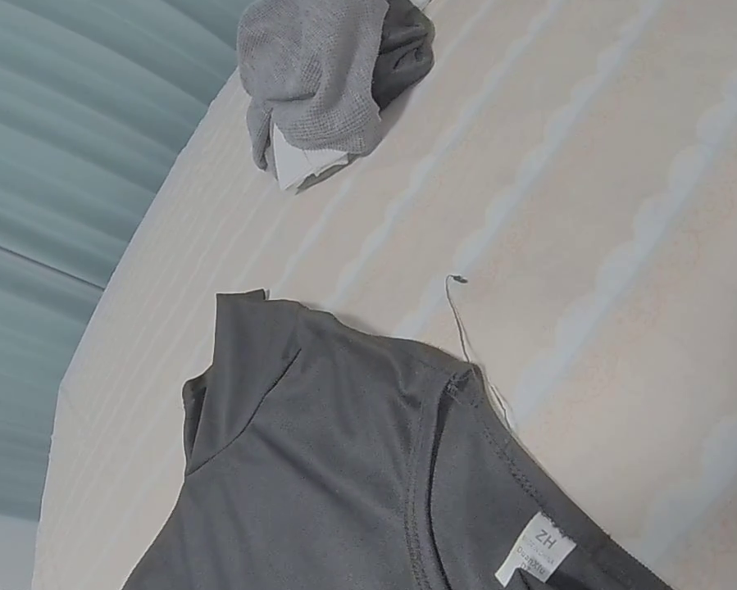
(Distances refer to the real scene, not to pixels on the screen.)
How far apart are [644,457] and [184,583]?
0.328m

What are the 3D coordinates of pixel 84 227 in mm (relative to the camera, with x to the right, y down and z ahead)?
(-964, -279, 1290)

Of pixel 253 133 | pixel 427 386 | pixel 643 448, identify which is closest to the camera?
pixel 643 448

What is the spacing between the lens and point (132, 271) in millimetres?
946

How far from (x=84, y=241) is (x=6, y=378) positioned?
28.52 inches

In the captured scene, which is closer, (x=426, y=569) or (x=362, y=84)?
(x=426, y=569)

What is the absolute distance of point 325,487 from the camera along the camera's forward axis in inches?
8.61

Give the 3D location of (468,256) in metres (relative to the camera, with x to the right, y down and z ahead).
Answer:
(0.055, -0.022, 0.237)

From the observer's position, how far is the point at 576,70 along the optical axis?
241 millimetres

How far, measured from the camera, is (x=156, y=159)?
4.334 ft

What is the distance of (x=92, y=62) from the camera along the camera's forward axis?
1095 millimetres

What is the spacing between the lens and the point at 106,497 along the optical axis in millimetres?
486

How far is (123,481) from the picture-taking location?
0.456 metres

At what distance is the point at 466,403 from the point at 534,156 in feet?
0.470

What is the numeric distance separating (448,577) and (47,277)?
1.663 m

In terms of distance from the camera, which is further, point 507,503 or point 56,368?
point 56,368

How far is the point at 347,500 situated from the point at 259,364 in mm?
139

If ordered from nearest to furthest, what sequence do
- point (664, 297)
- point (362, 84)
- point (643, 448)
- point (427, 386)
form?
1. point (643, 448)
2. point (664, 297)
3. point (427, 386)
4. point (362, 84)

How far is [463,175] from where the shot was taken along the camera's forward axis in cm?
26.8

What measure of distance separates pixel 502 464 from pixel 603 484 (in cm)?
4.2

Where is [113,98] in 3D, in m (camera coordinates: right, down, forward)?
(-0.763, -0.659, 1.173)

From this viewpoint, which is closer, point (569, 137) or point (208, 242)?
point (569, 137)

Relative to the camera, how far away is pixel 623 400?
150mm
